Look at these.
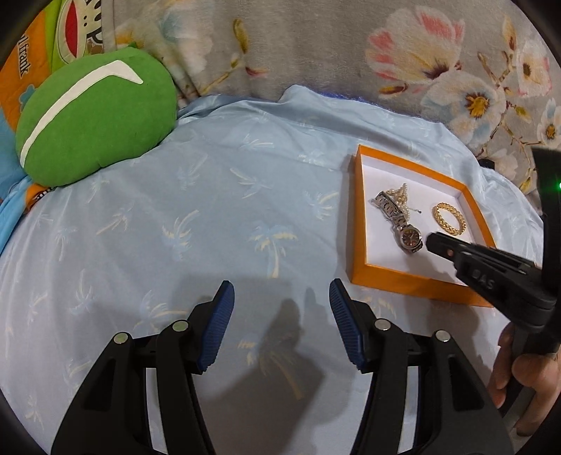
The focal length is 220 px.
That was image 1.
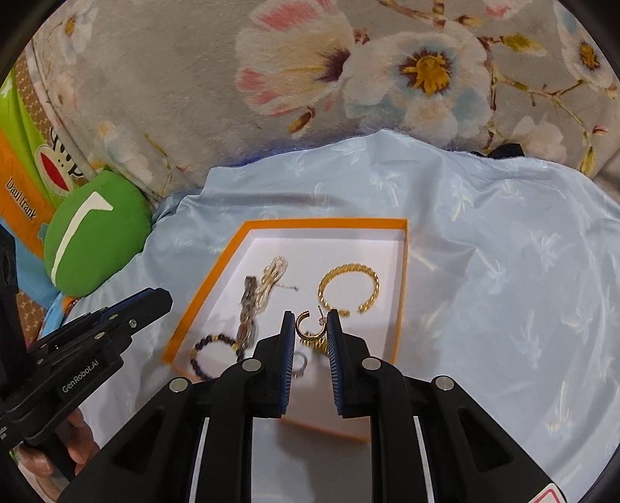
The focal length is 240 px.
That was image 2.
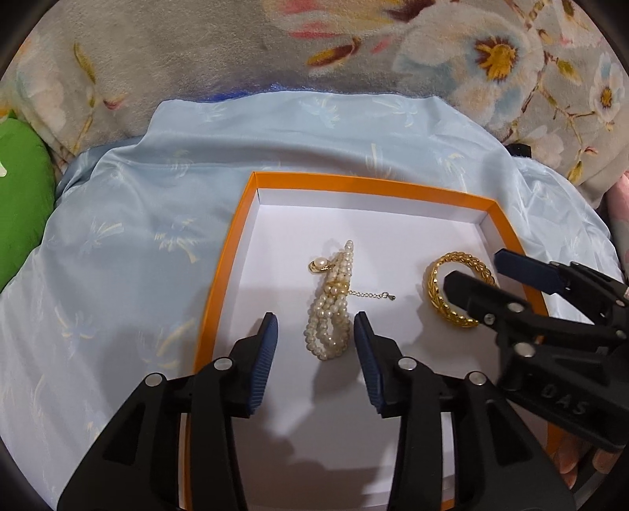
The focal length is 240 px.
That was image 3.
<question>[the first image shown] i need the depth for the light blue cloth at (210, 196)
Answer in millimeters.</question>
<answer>That's 215 mm.</answer>
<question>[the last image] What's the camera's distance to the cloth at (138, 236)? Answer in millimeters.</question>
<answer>159 mm.</answer>
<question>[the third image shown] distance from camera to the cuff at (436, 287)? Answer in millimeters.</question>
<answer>143 mm from the camera.</answer>
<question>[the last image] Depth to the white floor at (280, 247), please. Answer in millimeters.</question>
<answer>It's about 162 mm away.</answer>
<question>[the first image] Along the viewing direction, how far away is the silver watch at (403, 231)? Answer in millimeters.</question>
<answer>It's 204 mm away.</answer>
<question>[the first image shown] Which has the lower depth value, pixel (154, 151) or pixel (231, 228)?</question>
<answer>Pixel (231, 228) is closest.</answer>
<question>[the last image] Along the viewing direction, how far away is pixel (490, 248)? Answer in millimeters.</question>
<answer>Depth: 167 mm.</answer>
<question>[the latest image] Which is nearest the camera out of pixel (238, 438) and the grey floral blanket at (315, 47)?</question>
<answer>Pixel (238, 438) is closest.</answer>
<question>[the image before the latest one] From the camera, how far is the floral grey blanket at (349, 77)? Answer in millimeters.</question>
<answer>The camera is 242 mm from the floral grey blanket at (349, 77).</answer>
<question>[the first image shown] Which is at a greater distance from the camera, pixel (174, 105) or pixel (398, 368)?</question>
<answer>Pixel (174, 105) sits farther back.</answer>
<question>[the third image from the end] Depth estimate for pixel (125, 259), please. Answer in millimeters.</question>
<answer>It's about 157 mm away.</answer>
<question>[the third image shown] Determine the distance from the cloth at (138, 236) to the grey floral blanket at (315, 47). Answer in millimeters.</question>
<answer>The distance is about 238 mm.</answer>
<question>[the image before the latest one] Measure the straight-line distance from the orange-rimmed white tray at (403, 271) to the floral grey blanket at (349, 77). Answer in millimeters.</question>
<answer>Best guess: 251 mm.</answer>
